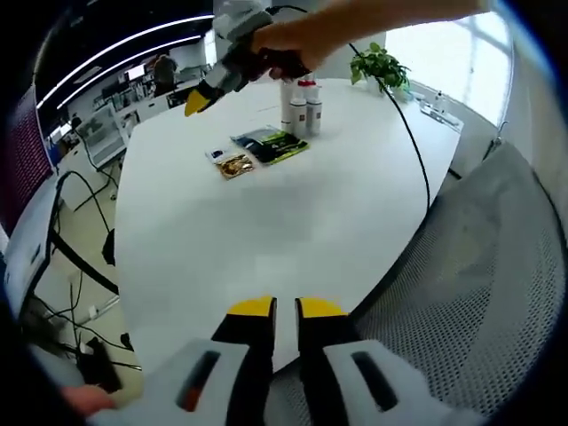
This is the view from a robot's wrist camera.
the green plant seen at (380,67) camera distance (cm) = 72.9
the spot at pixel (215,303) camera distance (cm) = 17.2
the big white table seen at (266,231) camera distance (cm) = 23.6
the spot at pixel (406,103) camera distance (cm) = 89.0
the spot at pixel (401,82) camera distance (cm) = 78.8
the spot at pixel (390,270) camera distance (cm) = 19.9
